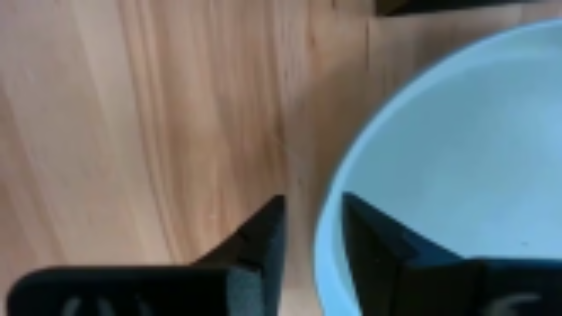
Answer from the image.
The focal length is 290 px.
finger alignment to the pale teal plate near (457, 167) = Right by 2.6 inches; up by 0.3 inches.
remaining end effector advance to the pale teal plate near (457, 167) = 0.9 inches.
